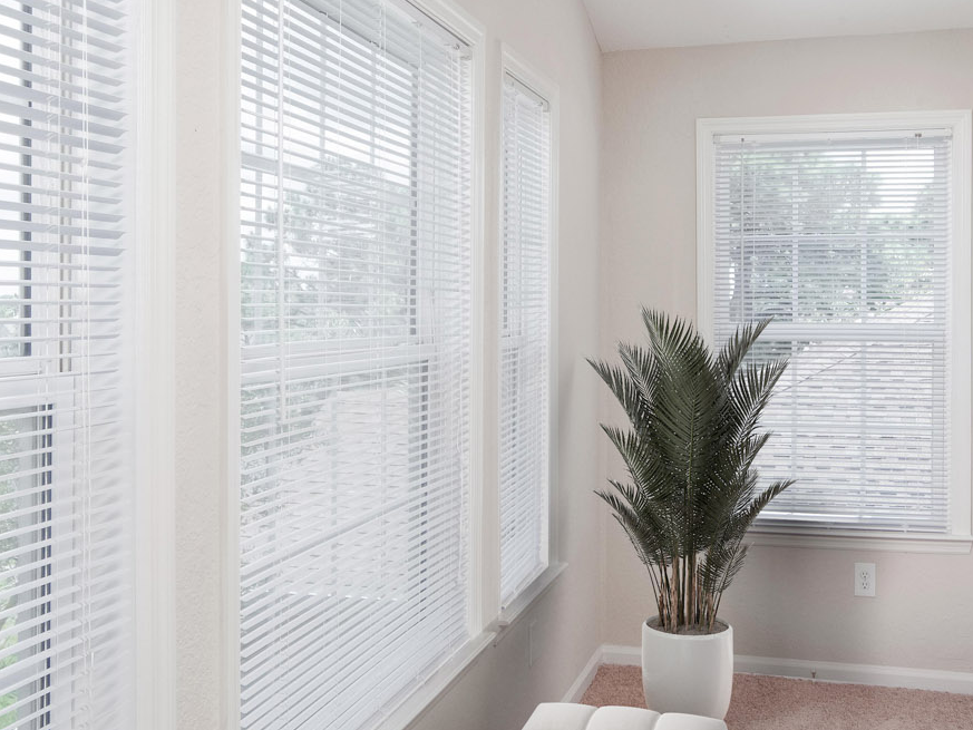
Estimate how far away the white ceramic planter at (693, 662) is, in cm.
343.6
